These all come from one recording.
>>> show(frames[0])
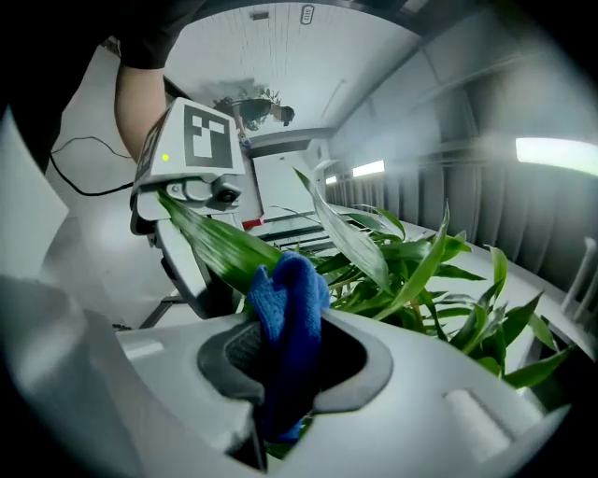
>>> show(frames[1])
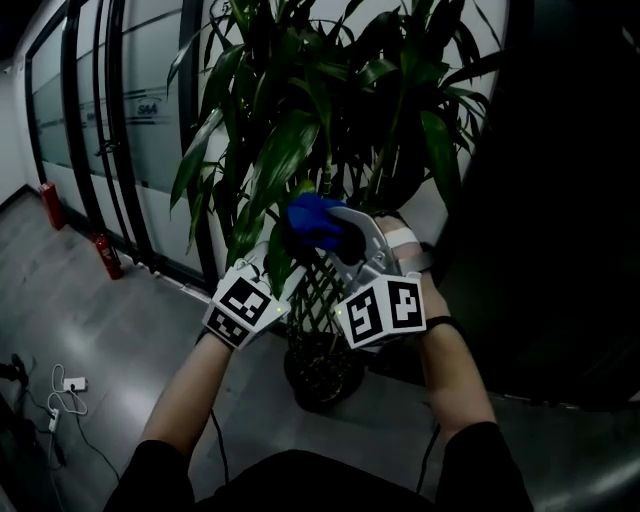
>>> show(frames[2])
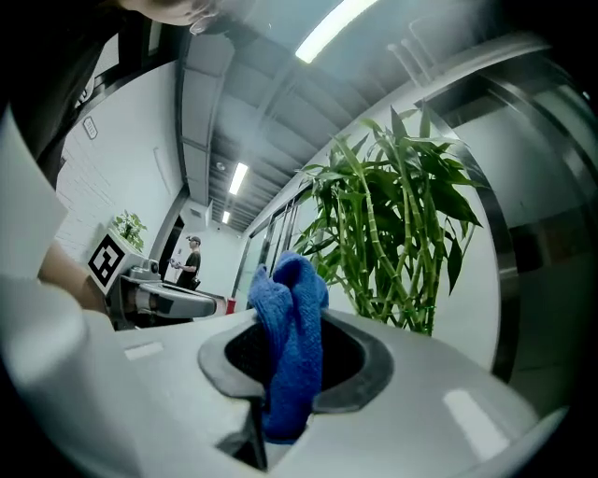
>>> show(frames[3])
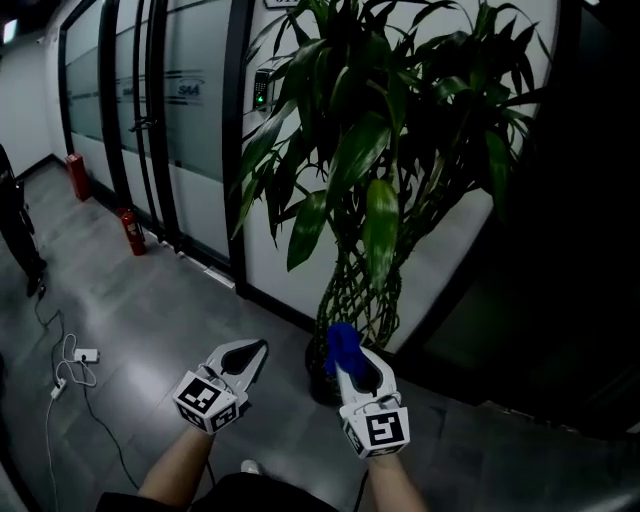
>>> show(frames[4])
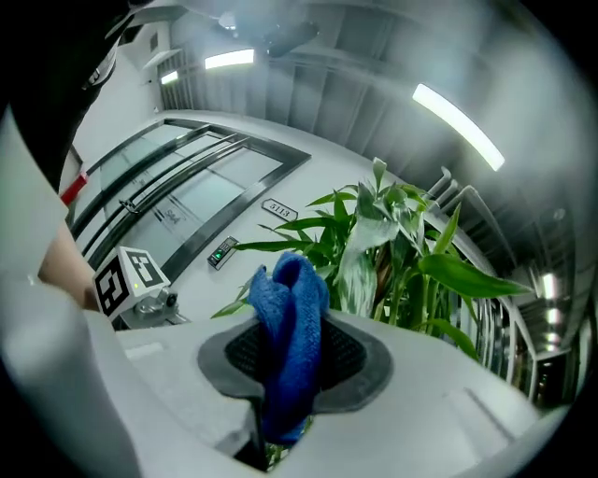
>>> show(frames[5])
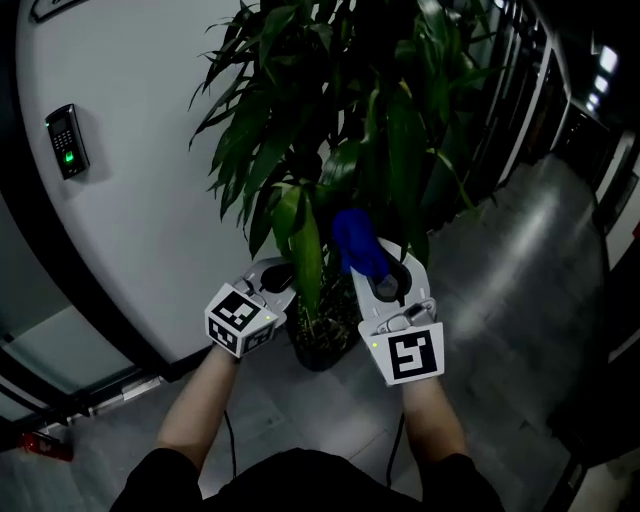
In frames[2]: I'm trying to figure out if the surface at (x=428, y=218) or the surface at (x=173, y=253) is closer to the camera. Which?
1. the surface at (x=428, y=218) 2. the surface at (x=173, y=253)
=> 1.
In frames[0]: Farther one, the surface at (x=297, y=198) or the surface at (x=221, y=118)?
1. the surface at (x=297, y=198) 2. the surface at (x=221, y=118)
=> 1.
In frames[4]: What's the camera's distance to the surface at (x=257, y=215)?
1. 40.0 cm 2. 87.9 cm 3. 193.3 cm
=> 2.
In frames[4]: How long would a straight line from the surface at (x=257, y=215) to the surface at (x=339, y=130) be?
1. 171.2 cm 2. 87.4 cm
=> 1.
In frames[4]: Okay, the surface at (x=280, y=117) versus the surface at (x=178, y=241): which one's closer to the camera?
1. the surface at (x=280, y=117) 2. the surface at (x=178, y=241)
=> 2.
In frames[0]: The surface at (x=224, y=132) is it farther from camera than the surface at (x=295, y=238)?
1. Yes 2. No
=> 2.
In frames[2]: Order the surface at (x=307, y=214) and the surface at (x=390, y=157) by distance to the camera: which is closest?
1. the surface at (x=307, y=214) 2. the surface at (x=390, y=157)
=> 2.
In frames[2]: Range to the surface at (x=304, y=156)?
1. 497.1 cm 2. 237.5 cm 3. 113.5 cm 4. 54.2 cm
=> 2.
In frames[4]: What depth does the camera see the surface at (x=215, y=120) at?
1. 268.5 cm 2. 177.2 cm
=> 2.
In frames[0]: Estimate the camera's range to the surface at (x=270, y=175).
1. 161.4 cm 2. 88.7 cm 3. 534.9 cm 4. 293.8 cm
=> 3.
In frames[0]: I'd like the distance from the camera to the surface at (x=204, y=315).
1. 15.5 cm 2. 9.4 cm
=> 2.
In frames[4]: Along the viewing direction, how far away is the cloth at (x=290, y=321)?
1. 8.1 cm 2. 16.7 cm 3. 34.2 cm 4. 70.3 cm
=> 1.
